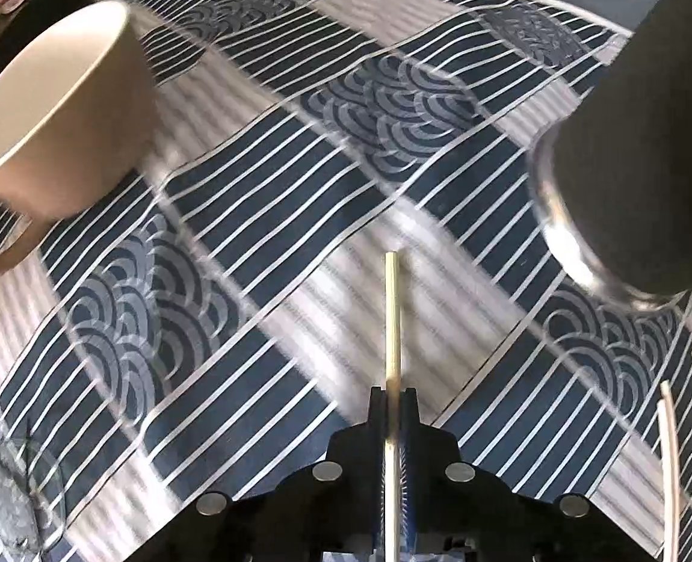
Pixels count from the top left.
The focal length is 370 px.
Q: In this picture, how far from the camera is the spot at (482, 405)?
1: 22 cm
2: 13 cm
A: 2
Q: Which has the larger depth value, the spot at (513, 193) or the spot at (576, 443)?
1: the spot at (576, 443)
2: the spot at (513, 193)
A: 2
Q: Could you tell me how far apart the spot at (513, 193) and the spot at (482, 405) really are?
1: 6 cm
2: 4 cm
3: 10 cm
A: 3
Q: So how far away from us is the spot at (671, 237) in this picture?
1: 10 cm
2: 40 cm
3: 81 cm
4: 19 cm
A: 1
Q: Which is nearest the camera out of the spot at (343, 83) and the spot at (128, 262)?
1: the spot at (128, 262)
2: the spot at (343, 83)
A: 1
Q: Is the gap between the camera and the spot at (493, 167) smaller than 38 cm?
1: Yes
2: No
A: 1
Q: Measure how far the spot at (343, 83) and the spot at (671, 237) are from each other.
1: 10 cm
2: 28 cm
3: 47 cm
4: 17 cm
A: 4
